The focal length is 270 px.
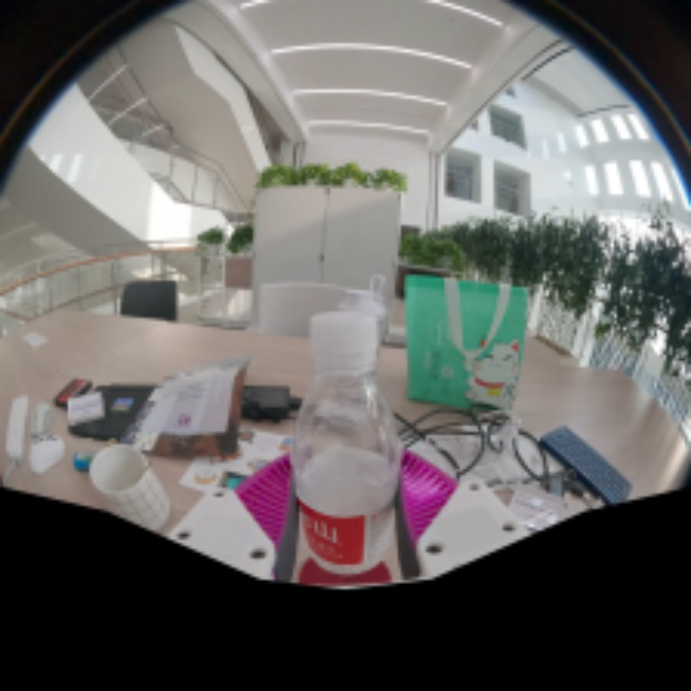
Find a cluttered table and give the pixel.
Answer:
(603, 396)

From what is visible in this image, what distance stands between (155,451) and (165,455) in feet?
0.056

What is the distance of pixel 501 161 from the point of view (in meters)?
4.562

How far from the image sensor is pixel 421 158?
5.506m

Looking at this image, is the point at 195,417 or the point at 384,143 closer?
the point at 195,417

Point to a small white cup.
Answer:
(131, 482)

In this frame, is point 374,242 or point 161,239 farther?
point 161,239

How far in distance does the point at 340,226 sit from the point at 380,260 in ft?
1.783

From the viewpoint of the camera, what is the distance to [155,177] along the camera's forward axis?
2820 mm

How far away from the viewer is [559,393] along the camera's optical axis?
1.982 ft

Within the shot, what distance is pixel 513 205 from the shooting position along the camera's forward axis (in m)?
4.895

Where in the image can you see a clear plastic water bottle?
(347, 464)

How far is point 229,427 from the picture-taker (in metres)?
0.360

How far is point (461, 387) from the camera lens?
0.495 meters

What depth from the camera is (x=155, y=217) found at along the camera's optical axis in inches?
122.58

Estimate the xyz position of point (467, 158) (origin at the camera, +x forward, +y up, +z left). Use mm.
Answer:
(5002, 4622, -2999)

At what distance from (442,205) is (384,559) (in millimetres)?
6831

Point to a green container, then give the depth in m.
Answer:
(464, 334), 0.461 m

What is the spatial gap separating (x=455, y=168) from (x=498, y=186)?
117.3 cm

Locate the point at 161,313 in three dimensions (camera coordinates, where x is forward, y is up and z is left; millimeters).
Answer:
(1262, 176, 1055)

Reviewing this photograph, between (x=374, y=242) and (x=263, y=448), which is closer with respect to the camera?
(x=263, y=448)
